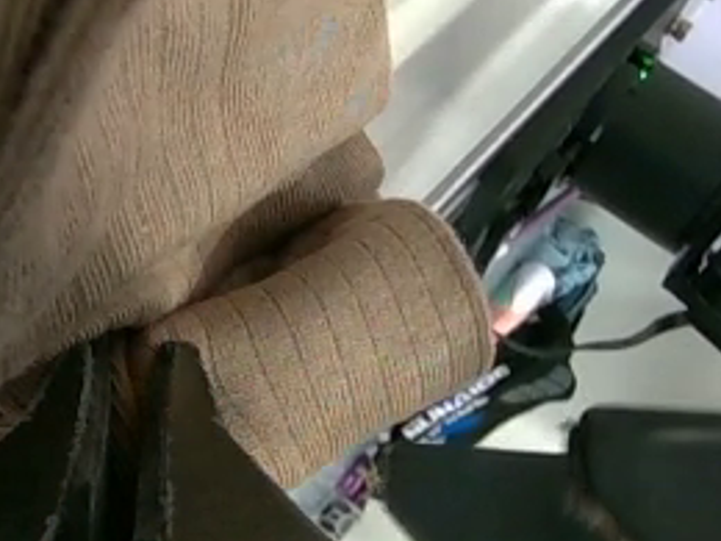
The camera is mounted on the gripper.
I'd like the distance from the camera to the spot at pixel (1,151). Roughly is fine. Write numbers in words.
four inches
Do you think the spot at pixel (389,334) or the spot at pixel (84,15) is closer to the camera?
the spot at pixel (84,15)
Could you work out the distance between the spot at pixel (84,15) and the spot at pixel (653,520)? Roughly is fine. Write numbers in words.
four inches
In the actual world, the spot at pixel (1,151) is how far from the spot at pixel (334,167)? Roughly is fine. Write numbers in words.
three inches
